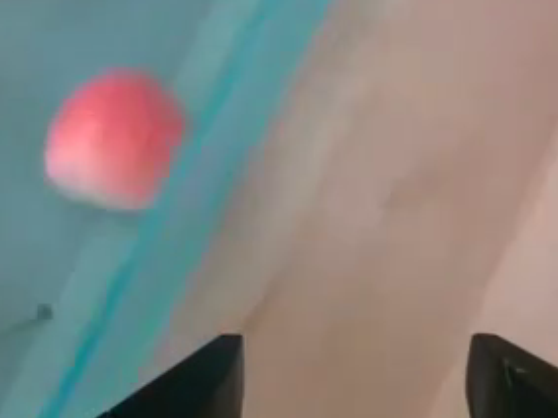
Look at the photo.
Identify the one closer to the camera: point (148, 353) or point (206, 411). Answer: Point (206, 411).
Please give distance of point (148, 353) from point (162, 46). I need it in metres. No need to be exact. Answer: Roughly 0.08 meters.
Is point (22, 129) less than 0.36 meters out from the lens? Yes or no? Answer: Yes.
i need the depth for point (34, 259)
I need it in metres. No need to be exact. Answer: Roughly 0.16 meters.
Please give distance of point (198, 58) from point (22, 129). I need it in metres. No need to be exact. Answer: Roughly 0.05 meters.
